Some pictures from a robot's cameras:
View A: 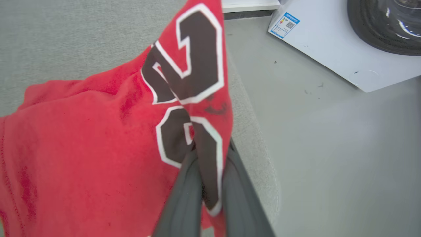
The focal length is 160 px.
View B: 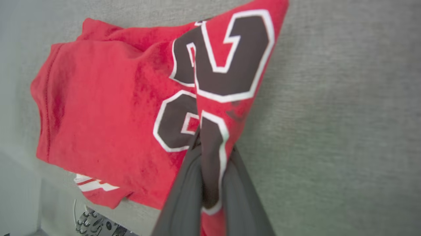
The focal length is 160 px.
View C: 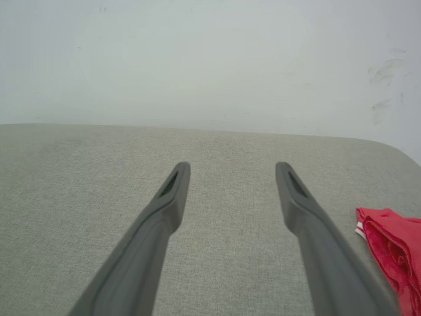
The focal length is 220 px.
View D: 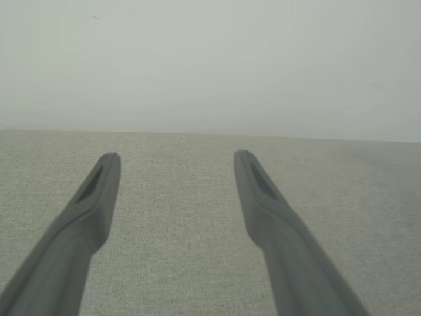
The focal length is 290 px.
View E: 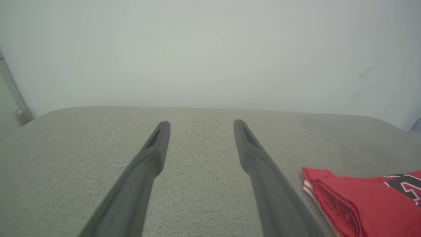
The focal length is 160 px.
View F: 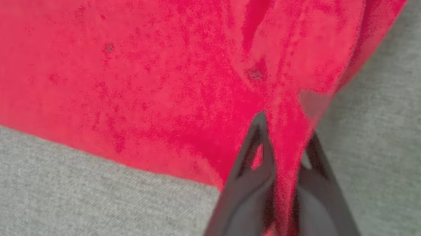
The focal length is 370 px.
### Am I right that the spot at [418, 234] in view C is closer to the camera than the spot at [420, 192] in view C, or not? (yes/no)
yes

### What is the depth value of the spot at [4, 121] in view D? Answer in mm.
628

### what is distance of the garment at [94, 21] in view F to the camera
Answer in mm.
155

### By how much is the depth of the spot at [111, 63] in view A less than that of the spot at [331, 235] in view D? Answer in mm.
141

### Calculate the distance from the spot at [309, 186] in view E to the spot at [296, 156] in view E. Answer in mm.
68

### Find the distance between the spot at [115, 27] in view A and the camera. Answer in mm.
191

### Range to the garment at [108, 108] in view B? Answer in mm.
125

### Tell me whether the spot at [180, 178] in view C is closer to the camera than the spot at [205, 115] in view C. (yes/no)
yes

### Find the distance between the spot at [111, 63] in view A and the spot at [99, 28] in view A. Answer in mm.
51

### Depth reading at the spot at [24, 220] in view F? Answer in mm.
181

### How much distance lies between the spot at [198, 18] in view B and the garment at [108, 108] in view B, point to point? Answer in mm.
105

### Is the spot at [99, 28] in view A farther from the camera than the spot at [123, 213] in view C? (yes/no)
no

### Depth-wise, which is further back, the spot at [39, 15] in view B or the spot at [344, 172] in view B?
spot at [39, 15] in view B

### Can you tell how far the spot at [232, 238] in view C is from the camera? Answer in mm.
251

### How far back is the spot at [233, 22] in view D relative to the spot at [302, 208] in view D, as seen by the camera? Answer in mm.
245

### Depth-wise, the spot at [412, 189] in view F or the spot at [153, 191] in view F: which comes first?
spot at [412, 189] in view F

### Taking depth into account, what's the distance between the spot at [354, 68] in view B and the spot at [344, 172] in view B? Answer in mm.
65

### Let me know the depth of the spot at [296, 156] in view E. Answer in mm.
315

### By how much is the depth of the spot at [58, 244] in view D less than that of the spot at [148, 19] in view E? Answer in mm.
455

